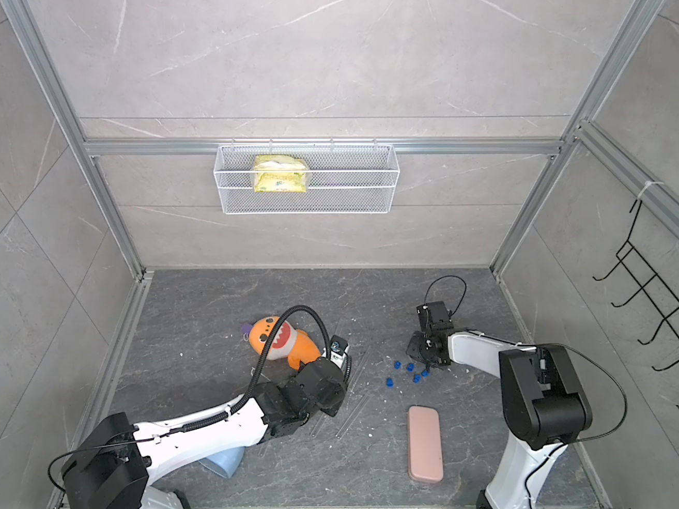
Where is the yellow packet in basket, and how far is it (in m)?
(289, 178), 0.880 m
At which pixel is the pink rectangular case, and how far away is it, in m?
(425, 449), 0.840 m
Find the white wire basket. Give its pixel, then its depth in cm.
(286, 179), 87.5 cm
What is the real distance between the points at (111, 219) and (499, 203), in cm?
111.8
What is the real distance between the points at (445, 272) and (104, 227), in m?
1.060
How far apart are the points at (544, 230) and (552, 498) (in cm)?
68.4
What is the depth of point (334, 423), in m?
0.907
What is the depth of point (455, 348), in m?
0.722
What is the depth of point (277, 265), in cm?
127.0
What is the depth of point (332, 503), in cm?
79.9
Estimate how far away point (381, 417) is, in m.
0.919
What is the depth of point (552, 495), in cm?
80.9
